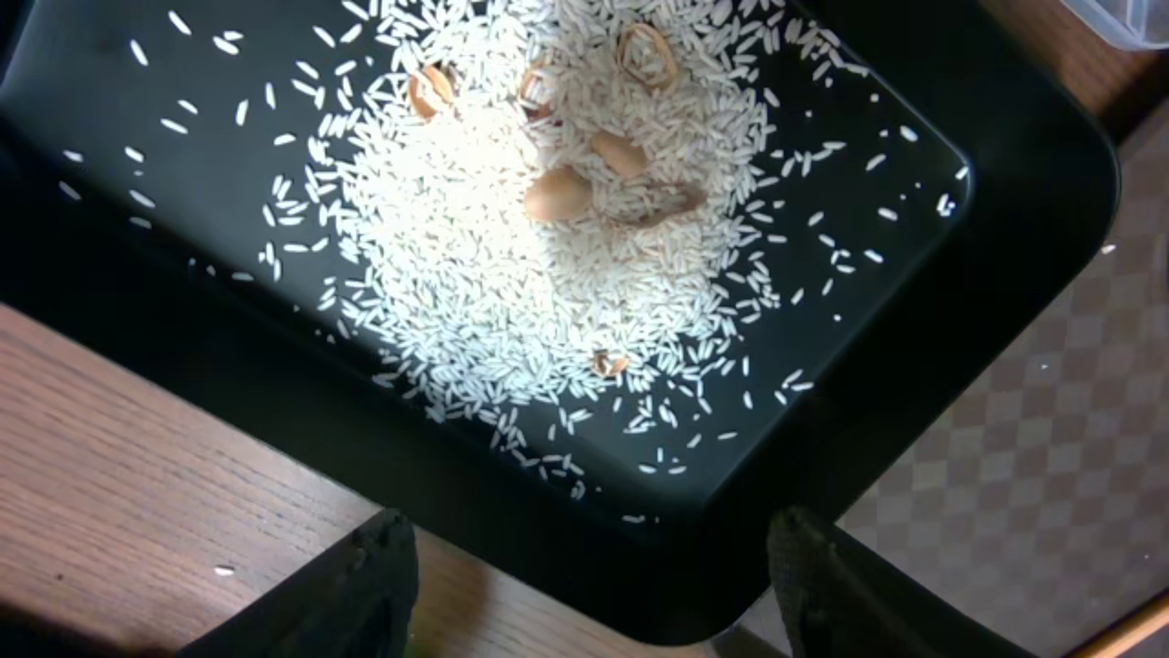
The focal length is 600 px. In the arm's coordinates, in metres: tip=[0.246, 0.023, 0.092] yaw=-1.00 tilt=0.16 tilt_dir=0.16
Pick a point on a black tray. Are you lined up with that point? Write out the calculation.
Black tray: pixel (667, 576)
Where the gripper would land: (566, 341)
Offset right in the picture ≈ 0.036 m
Offset up in the picture ≈ -0.085 m
Picture right, in the arm's axes = (cos(yaw), sin(yaw)) = (cos(-1.00), sin(-1.00)) = (0.540, -0.841)
Picture up, in the arm's axes = (-sin(yaw), cos(yaw)) = (0.841, 0.540)
Move = offset right × picture right + offset up × picture up = 0.036 × (0.540, -0.841) + (-0.085) × (0.841, 0.540) = (-0.052, -0.076) m
Target = tip + move = (0.246, 0.023) + (-0.052, -0.076) = (0.194, -0.053) m
Distance to move = √((-0.052)² + (-0.076)²) = 0.092 m
Lined up (within 0.02 m)? 0.092 ≥ 0.02, so no
